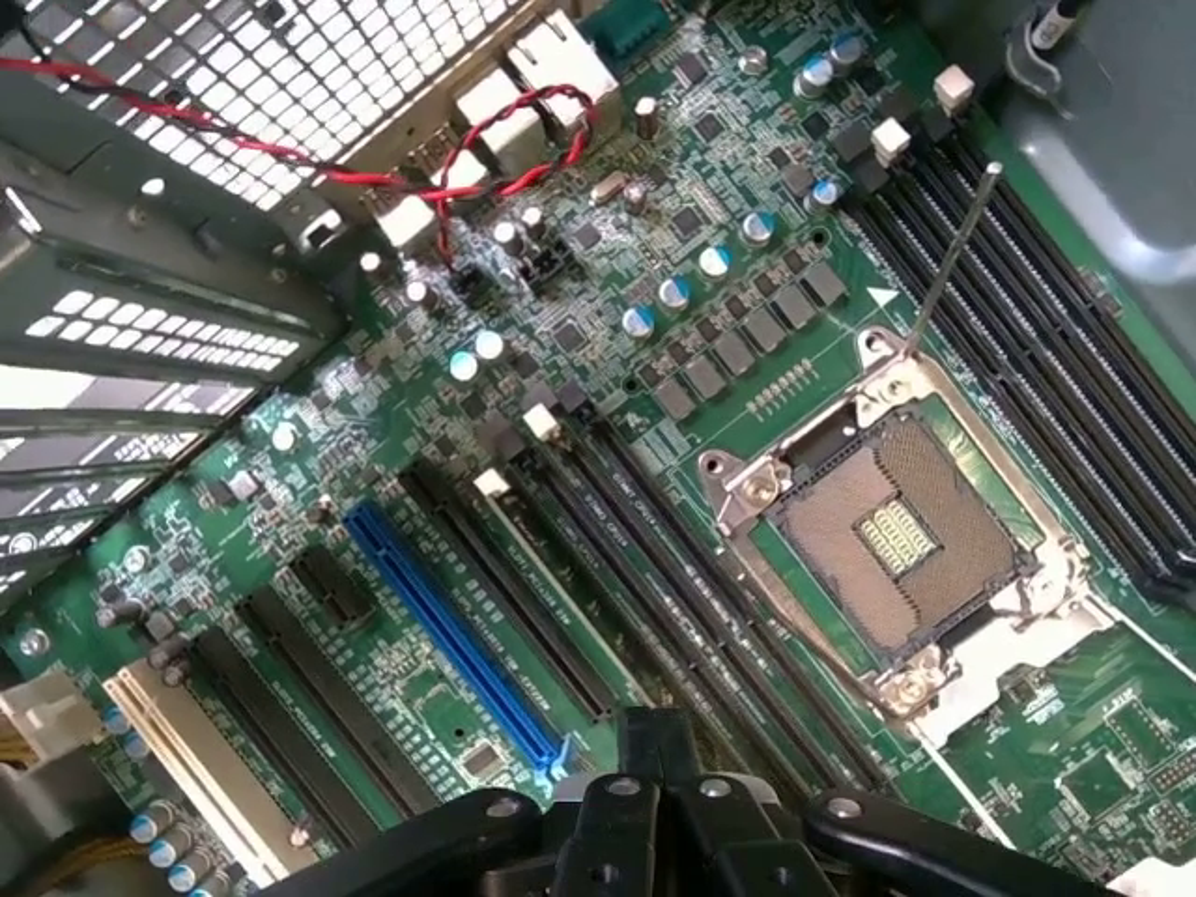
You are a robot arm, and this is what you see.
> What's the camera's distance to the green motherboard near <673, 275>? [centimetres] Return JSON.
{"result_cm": 20.7}
